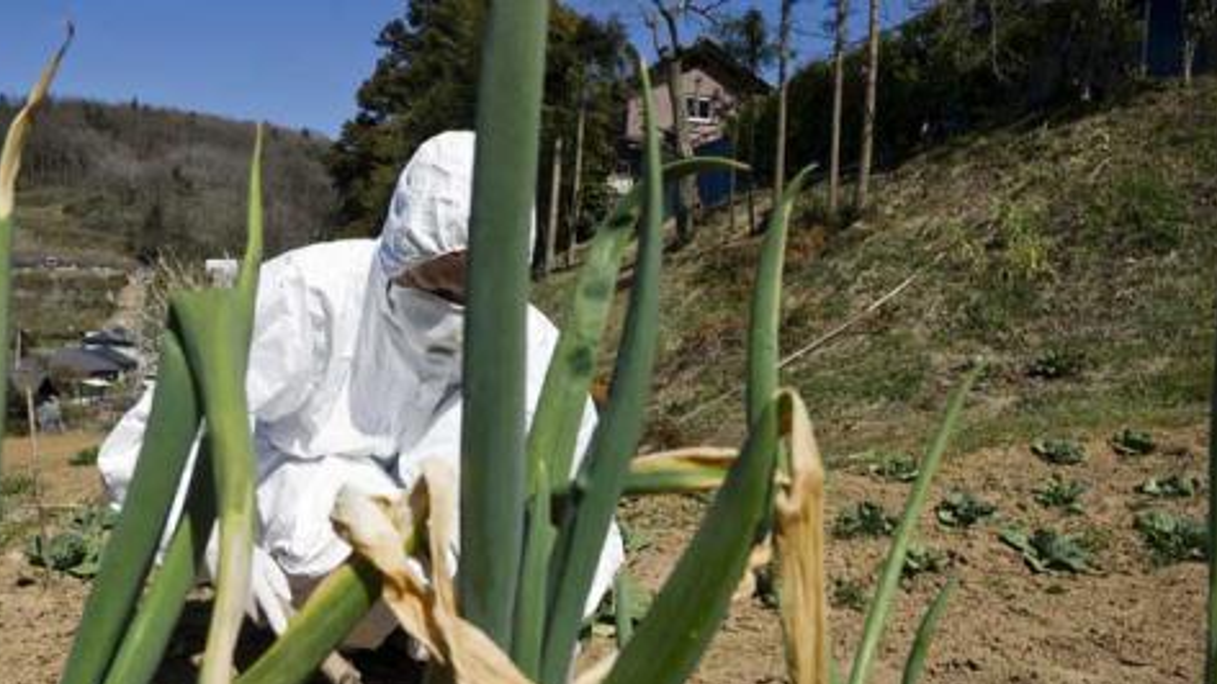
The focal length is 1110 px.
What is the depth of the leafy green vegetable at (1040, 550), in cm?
347.9
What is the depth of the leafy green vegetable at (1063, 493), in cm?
417.6
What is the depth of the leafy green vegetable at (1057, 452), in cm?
484.8
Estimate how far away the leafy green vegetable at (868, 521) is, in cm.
380.1
